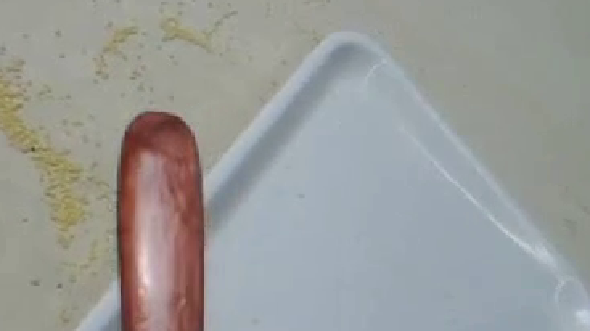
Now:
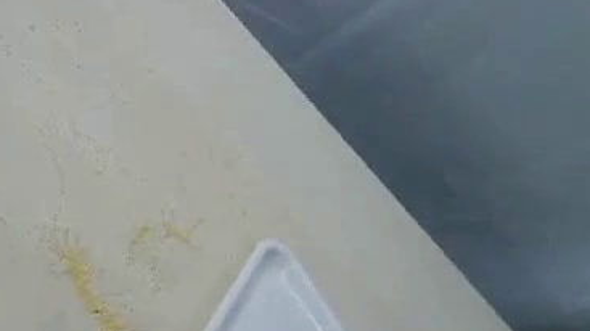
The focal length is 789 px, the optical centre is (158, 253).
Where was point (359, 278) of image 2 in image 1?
[505, 78]
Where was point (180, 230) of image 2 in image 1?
[192, 29]
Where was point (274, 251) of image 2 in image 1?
[350, 48]
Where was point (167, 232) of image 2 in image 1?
[169, 33]
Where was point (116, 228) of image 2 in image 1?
[75, 32]
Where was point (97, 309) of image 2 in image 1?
[34, 146]
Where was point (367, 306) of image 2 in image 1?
[518, 115]
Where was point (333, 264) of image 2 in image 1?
[461, 61]
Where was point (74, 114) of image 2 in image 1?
out of view
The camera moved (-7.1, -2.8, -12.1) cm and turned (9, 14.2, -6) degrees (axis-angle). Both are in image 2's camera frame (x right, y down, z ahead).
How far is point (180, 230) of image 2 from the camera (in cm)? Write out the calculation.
Same point in image 1: (192, 29)
Lens distortion: small
Without the rotation = (192, 29) rotated by (-9, -14.2, 6) degrees = (13, 150)
Disparity in x = 13 - 180 = -167 px
Pixels from centre = 13 - 158 = -145 px
Depth = (focal length * move right - pixels from centre * move ahead) / disparity = (789 * (-7.1) - (-145) * (-12.1)) / (-167) = (-5601.9 - 1754.5) / (-167) = -7356.4 / (-167) = 44.1 cm
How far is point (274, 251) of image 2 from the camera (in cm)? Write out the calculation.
Same point in image 1: (350, 48)
Lens distortion: small
Without the rotation = (350, 48) rotated by (-9, -14.2, 6) degrees = (161, 191)
Disparity in x = 161 - 274 = -113 px
Pixels from centre = 161 - 158 = 3 px
Depth = (focal length * move right - pixels from centre * move ahead) / disparity = (789 * (-7.1) - 3 * (-12.1)) / (-113) = (-5601.9 - (-36.3)) / (-113) = -5565.6 / (-113) = 49.3 cm
